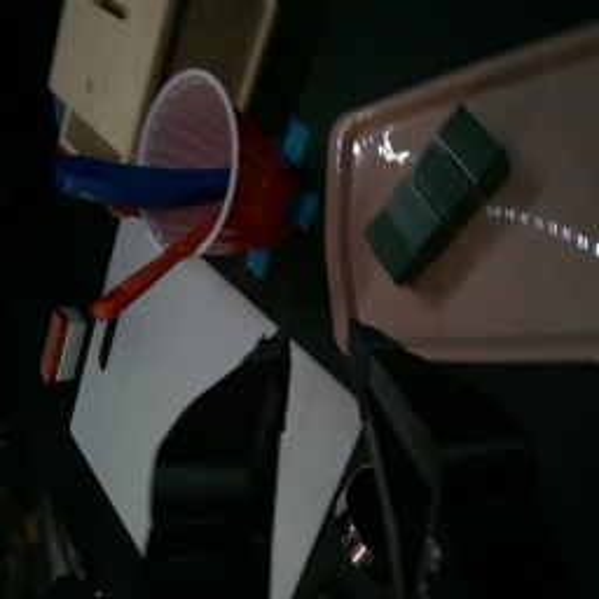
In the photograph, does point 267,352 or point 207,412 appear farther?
point 267,352

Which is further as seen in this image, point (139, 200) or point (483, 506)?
point (139, 200)

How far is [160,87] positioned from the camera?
293 millimetres

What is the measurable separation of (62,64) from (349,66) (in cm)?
28.6

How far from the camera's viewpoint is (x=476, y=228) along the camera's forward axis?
0.244 m

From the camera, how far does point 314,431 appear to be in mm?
313

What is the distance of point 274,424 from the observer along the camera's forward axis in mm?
110

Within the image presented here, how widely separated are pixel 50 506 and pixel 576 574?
2.187 ft

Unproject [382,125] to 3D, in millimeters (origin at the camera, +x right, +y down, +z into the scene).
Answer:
(62, -100, 279)

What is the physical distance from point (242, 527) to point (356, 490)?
22.3 cm

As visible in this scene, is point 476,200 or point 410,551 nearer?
point 410,551

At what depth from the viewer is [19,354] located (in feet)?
2.073

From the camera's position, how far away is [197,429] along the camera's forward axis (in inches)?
3.12

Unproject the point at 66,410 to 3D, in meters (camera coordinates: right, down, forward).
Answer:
(-0.353, 0.124, 0.544)

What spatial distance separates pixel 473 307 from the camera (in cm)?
24.5

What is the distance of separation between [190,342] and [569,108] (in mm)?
354

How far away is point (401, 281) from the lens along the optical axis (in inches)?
9.81
